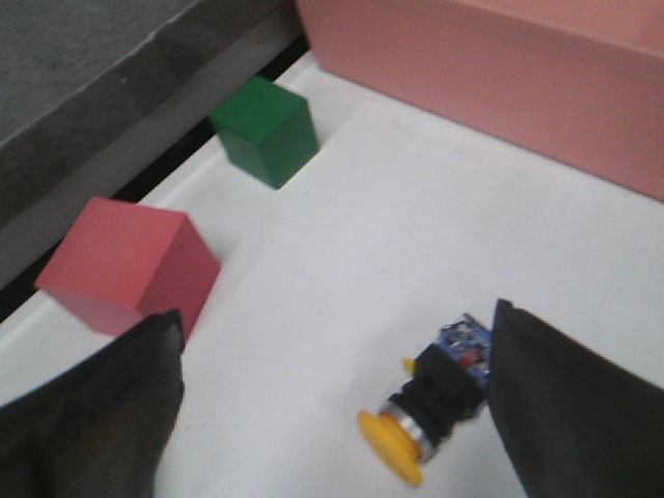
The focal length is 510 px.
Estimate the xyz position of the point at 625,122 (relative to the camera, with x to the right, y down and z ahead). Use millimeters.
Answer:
(157, -55, 276)

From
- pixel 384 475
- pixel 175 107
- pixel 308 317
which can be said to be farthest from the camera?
pixel 175 107

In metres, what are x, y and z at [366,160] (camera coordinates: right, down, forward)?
(0.024, -0.047, 0.362)

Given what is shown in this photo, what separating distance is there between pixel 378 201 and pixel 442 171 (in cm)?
4.9

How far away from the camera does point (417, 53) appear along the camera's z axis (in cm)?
33.9

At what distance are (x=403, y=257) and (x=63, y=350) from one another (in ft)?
0.690

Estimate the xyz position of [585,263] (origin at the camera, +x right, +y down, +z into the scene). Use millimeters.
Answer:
(143, 21, 290)

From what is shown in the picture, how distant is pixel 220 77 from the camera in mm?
364

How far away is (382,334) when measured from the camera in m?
0.285

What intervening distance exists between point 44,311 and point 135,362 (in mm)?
281

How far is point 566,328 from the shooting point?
0.890ft

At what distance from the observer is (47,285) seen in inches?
10.19

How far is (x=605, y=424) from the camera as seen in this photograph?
0.072 m

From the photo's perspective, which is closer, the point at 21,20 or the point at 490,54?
the point at 490,54

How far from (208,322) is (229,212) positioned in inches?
3.22

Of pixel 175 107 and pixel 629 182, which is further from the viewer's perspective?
pixel 175 107

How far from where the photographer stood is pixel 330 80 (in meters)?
0.421

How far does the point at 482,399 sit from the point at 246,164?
21.7cm

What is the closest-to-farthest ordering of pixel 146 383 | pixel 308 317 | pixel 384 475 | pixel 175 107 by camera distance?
pixel 146 383
pixel 384 475
pixel 308 317
pixel 175 107

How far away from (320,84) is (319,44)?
0.032 metres

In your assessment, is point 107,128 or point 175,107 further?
point 175,107

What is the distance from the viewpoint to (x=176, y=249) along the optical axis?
272 millimetres

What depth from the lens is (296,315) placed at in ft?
0.981
